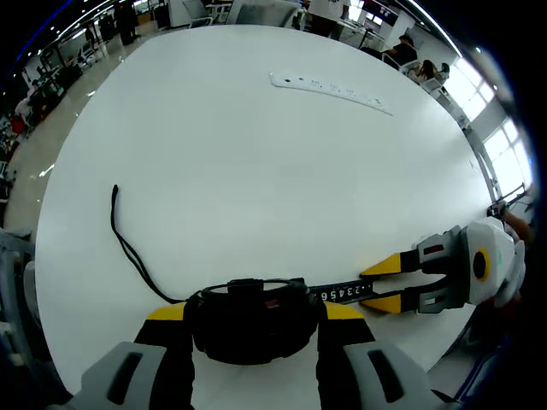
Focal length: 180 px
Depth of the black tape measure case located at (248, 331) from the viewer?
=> 8 cm
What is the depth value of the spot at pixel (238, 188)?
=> 20 cm
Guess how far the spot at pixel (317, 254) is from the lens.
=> 18 cm
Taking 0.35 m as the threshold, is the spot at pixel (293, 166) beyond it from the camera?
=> no
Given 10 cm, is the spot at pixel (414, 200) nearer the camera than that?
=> no
